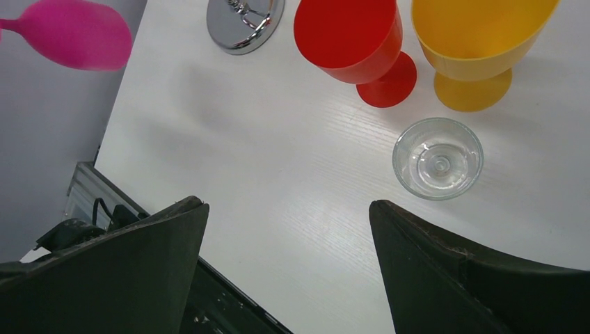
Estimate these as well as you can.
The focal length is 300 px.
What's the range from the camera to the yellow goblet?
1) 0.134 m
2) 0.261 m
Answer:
2)
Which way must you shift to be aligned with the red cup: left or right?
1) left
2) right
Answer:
2)
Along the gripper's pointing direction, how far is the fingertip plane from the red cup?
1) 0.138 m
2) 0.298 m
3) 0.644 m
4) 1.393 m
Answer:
1)
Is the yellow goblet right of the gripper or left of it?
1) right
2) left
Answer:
1)
